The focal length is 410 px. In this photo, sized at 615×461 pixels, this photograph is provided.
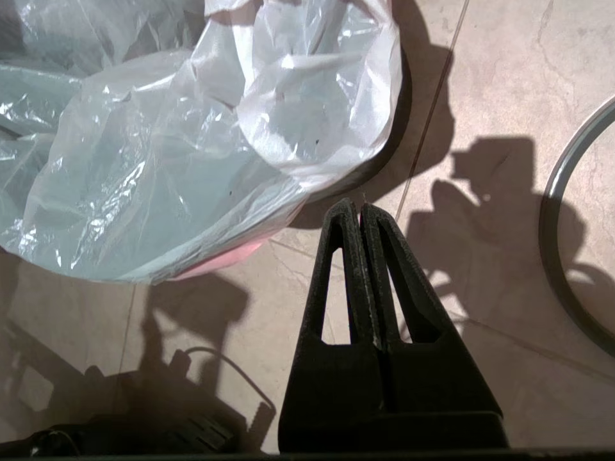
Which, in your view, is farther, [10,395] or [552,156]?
[10,395]

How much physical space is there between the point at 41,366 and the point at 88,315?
0.148 m

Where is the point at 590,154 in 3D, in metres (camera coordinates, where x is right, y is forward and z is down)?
(0.234, 0.329, -0.063)

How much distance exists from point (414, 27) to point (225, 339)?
0.399 metres

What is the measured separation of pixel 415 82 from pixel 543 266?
8.00 inches

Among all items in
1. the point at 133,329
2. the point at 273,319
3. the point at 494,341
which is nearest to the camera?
the point at 494,341

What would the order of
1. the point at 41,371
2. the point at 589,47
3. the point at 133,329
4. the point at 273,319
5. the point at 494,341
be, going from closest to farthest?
1. the point at 589,47
2. the point at 494,341
3. the point at 273,319
4. the point at 133,329
5. the point at 41,371

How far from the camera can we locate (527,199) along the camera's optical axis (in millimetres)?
353

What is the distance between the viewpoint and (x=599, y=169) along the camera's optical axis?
1.075 ft

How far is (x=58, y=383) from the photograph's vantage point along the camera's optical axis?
0.651m

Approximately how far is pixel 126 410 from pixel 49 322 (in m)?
0.185

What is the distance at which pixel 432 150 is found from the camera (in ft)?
1.256

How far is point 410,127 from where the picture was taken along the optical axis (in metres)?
0.388

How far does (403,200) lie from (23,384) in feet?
2.241

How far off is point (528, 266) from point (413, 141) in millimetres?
154

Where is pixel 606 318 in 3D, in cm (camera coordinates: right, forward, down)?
(25.4, 33.7, 7.5)

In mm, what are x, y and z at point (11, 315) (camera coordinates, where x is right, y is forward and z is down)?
(-471, 680, 136)

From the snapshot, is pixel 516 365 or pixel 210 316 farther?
pixel 210 316

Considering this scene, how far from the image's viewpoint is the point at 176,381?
1.802 feet

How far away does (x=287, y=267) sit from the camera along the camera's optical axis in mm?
462

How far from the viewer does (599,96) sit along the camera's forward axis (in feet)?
1.056

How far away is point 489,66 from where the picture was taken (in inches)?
13.94
